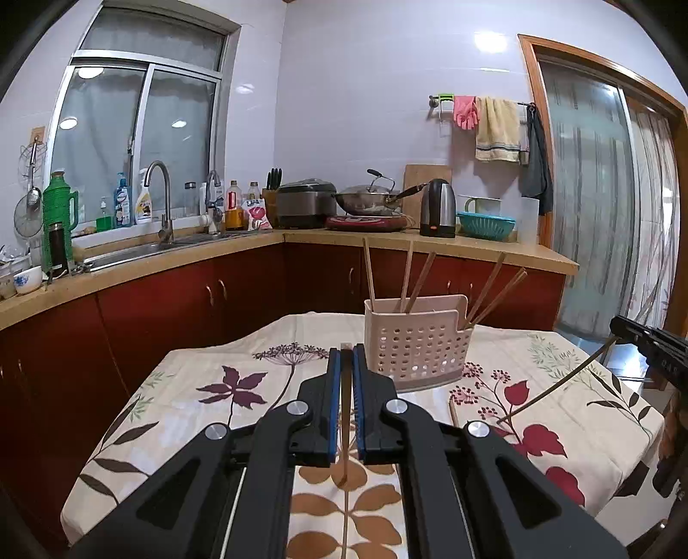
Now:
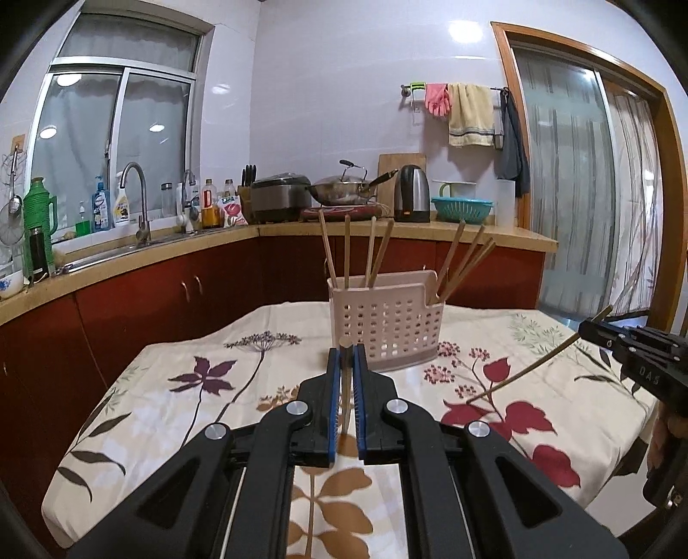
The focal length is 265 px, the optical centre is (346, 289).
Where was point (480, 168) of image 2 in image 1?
[505, 184]
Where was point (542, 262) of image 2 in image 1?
[562, 284]
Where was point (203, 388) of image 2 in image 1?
[234, 400]
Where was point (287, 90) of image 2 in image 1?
[314, 95]
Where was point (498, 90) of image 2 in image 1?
[524, 106]
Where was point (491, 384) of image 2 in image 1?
[511, 406]
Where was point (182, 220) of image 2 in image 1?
[205, 221]
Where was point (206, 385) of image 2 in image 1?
[237, 397]
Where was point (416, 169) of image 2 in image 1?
[444, 183]
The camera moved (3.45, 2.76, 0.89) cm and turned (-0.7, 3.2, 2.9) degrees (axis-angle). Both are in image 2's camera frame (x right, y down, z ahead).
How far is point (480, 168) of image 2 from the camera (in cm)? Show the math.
Match in image 1: (505, 184)
Lens distortion: too large to triangulate
Estimated depth ~ 111.3 cm
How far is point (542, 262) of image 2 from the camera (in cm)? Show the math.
Match in image 1: (562, 284)
Lens distortion: too large to triangulate
Estimated depth ~ 66.9 cm
